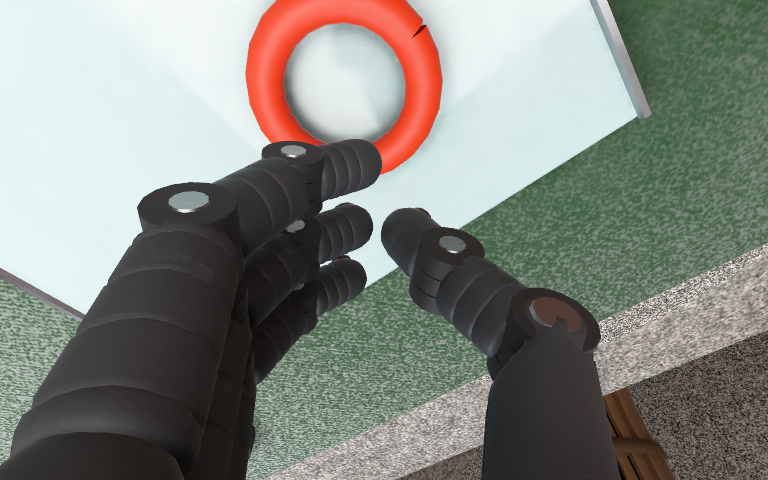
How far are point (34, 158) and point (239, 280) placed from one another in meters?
0.339

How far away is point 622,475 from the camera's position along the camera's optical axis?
0.797 m

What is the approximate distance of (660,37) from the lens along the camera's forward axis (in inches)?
11.06

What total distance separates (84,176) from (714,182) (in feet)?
1.767

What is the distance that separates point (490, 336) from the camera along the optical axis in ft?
0.319

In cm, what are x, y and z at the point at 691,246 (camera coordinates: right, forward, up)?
(30.6, 39.1, -0.6)

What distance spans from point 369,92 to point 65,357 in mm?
271

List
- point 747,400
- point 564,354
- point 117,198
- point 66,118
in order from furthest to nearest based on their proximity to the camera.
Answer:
point 747,400 > point 117,198 > point 66,118 > point 564,354

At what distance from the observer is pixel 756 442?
1.409 meters

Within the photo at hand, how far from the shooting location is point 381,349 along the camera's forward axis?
0.466 metres

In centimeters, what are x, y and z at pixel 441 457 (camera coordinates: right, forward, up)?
(9.3, 63.8, -35.3)

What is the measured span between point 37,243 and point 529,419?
1.451 feet

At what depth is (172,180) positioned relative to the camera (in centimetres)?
32.2

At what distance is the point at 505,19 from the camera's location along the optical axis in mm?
262

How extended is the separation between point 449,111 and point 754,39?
0.224 m

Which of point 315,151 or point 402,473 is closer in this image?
point 315,151

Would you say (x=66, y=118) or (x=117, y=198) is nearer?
(x=66, y=118)

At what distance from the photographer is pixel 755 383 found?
4.968 feet

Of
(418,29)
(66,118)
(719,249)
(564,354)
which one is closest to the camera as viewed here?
(564,354)

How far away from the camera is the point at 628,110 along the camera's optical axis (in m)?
0.300

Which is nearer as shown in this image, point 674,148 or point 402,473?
point 674,148

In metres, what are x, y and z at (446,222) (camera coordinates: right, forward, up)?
(0.056, 0.354, 0.016)

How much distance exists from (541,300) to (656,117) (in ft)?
1.001
